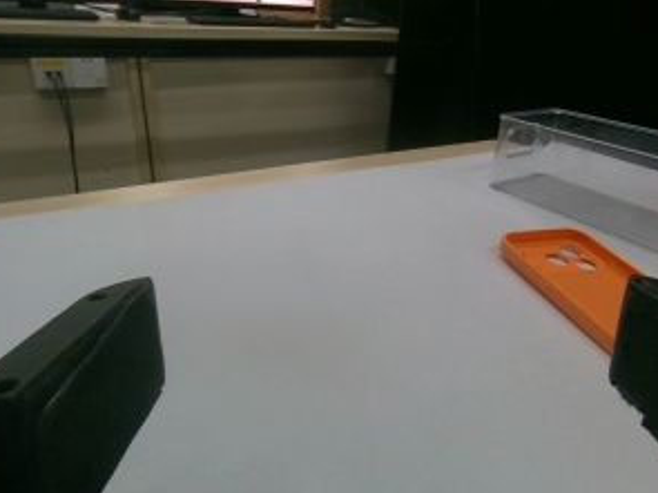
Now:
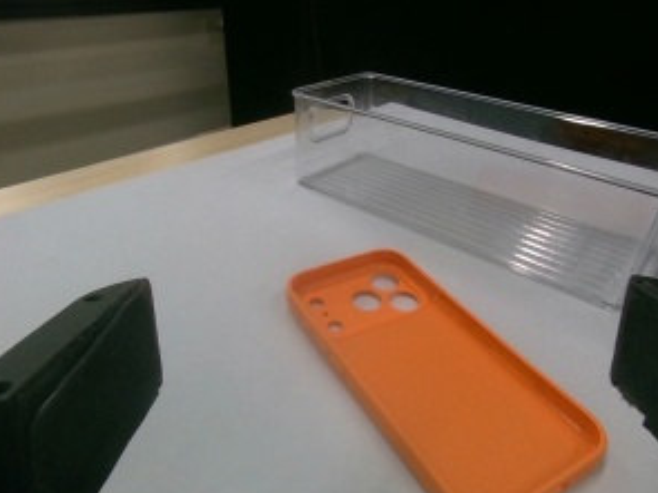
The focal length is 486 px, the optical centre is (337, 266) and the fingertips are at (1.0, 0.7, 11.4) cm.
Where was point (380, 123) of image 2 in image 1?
[565, 147]
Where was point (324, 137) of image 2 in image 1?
[514, 154]
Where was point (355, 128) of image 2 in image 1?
[540, 151]
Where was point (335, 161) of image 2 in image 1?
[520, 175]
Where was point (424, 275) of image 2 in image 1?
[604, 248]
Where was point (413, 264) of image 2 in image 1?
[595, 241]
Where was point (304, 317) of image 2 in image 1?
[518, 258]
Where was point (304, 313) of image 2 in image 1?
[518, 255]
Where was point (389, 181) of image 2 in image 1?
[566, 194]
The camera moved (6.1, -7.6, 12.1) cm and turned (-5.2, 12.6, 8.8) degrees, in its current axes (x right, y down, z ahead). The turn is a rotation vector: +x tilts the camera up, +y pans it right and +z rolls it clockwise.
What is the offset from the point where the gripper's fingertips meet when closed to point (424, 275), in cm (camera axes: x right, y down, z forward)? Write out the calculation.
Same point in image 1: (604, 248)
Lens distortion: small
Corrected for the turn = (604, 248) rotated by (5.2, -12.6, -8.8) degrees = (472, 177)
Disparity in y = 177 - 275 = -98 px
Pixels from centre = 177 - 266 = -89 px
Depth = (focal length * move down - pixels from centre * move ahead) / disparity = (486 * (-7.6) - (-89) * 12.1) / (-98) = (-3693.6 - (-1076.9)) / (-98) = -2616.7 / (-98) = 26.7 cm
Right of the camera = (x - centre x) * depth / focal length = (424 - 337) * 26.7 / 486 = 4.8 cm
Down from the camera = (y - centre y) * depth / focal length = (275 - 266) * 26.7 / 486 = 0.5 cm
Offset = (right, down, depth) - fingertips = (4.8, 0.5, 26.7) - (1.0, 0.7, 11.4) = (3.8, -0.2, 15.3) cm
Would closing now pinch that exact spot? no
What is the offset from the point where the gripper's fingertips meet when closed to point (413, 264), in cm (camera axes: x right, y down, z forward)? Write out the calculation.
Same point in image 1: (595, 241)
Lens distortion: small
Corrected for the turn = (595, 241) rotated by (5.2, -12.6, -8.8) degrees = (464, 172)
Disparity in y = 172 - 264 = -92 px
Pixels from centre = 172 - 266 = -94 px
Depth = (focal length * move down - pixels from centre * move ahead) / disparity = (486 * (-7.6) - (-94) * 12.1) / (-92) = (-3693.6 - (-1137.4)) / (-92) = -2556.2 / (-92) = 27.8 cm
Right of the camera = (x - centre x) * depth / focal length = (413 - 337) * 27.8 / 486 = 4.3 cm
Down from the camera = (y - centre y) * depth / focal length = (264 - 266) * 27.8 / 486 = -0.1 cm
Offset = (right, down, depth) - fingertips = (4.3, -0.1, 27.8) - (1.0, 0.7, 11.4) = (3.3, -0.8, 16.4) cm
Would closing now pinch that exact spot? no
